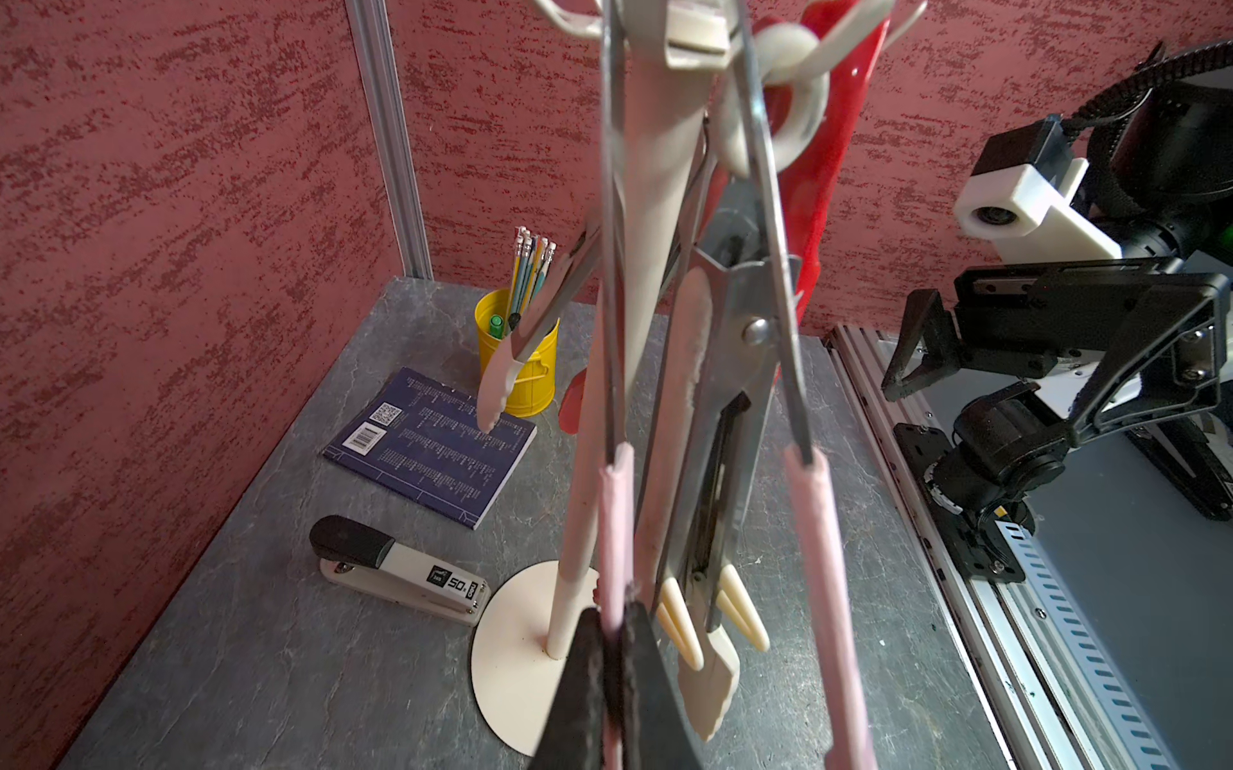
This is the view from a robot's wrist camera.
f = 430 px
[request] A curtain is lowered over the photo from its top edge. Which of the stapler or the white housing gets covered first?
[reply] The white housing
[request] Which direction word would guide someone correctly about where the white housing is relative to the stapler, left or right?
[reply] Right
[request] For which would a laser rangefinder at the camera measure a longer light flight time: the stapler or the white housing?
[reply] The stapler
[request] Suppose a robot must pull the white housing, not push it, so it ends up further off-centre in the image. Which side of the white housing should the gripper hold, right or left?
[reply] Right
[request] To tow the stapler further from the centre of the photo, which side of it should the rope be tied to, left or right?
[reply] Left
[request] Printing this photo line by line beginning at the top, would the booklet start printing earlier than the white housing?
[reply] No
